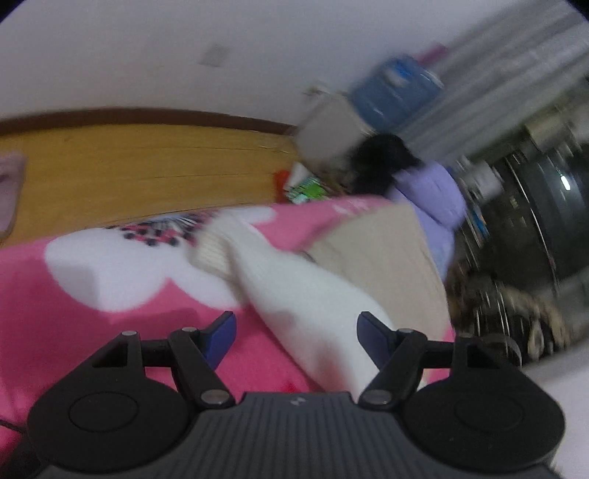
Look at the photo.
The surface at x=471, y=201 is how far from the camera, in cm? 157.5
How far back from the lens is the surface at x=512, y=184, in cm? 206.2
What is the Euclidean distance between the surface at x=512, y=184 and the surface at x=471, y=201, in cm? 113.6
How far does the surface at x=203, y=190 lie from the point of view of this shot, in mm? 897
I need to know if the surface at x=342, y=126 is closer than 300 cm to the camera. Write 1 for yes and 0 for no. 1
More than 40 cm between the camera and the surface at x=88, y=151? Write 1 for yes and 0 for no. 1
